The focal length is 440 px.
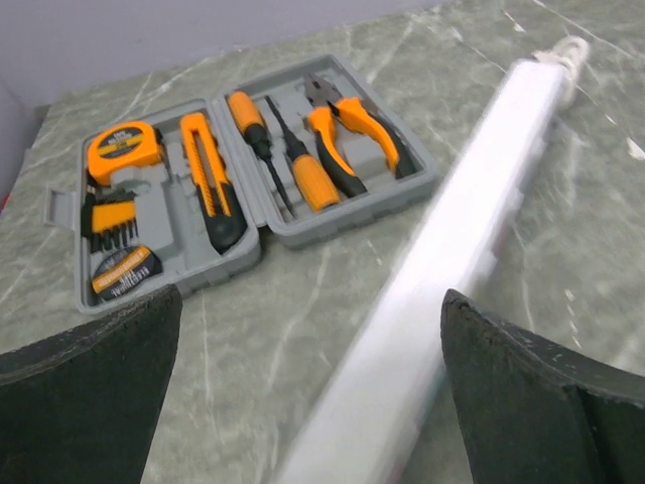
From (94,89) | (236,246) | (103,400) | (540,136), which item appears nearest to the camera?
(103,400)

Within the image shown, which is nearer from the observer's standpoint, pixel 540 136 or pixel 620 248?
pixel 540 136

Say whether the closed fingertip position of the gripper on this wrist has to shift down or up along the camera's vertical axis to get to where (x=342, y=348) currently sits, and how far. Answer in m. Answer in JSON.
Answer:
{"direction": "down", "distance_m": 0.042}

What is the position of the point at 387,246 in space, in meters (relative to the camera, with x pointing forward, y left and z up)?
(0.286, -0.043, -0.003)

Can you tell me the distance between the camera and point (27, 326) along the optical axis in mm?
296

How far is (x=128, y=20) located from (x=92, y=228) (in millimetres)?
265

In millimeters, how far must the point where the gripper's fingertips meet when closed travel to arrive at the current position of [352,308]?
117

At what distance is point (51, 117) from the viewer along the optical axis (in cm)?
47.2

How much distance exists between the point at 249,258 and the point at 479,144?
0.154 metres

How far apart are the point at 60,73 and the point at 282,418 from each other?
1.534ft

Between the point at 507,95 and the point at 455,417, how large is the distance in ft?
0.571

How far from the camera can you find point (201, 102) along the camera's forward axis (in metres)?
0.399

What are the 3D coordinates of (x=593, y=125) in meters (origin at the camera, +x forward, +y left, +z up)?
(0.325, -0.205, 0.088)

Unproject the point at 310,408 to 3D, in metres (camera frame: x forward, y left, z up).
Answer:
(0.228, 0.006, -0.088)

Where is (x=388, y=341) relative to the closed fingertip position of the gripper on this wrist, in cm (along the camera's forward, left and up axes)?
(1.0, -2.8, -1.8)

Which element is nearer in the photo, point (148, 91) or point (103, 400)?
point (103, 400)

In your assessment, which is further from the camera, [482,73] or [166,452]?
[482,73]

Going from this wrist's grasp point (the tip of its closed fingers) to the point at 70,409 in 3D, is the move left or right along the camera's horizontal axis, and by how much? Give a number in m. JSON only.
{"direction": "left", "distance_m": 0.045}

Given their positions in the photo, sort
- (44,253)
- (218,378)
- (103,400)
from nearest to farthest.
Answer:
(103,400) < (218,378) < (44,253)

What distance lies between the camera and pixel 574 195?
28.7 cm

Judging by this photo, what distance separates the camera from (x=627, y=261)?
0.250 meters

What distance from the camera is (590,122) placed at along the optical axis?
32.7cm

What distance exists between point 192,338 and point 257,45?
0.361 meters

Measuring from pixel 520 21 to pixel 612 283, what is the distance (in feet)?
1.028

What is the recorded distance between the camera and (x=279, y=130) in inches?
14.02

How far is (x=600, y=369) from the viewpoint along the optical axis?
0.268 feet

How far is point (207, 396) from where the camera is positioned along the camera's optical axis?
243 millimetres
